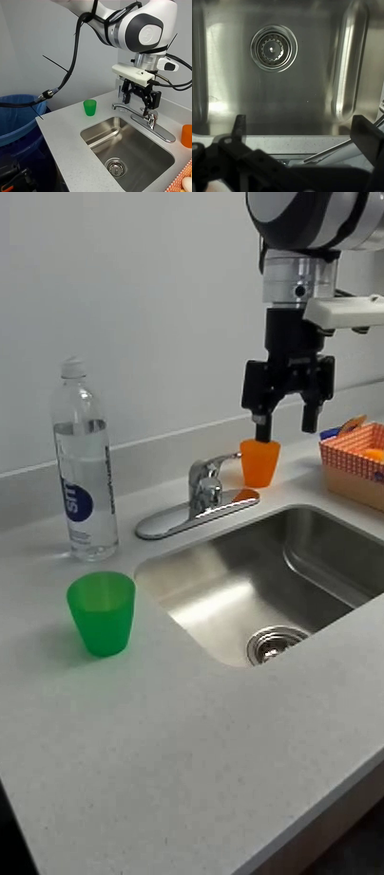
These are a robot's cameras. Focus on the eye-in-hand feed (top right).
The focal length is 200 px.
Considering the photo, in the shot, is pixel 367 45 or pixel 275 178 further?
pixel 367 45

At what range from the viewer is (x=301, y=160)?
0.388 m

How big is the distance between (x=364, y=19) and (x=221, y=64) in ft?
1.117

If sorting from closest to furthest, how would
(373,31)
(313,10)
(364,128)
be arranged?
(364,128) → (373,31) → (313,10)

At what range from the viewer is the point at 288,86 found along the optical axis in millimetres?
520

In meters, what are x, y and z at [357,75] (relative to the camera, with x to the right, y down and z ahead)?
(0.163, -0.048, 0.493)

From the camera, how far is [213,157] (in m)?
0.106

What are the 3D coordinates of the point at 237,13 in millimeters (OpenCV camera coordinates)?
(-117, -193, 448)

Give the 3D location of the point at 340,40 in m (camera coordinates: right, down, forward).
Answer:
(0.127, -0.136, 0.503)

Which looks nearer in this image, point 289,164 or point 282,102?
point 289,164

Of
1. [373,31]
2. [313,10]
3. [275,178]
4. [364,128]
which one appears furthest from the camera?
[313,10]

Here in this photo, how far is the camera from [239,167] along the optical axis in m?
0.094

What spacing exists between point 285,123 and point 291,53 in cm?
18.1

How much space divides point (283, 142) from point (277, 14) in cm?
30.1

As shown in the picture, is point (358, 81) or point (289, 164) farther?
point (358, 81)

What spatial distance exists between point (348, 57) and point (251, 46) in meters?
0.237

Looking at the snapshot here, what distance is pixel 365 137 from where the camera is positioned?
14.7 cm

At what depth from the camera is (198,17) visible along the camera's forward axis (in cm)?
41.5

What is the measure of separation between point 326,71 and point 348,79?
0.059 m

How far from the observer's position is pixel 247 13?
17.86 inches

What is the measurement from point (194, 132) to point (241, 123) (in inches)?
10.31

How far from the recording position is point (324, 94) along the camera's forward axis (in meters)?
0.539

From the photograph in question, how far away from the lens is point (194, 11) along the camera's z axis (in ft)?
1.318
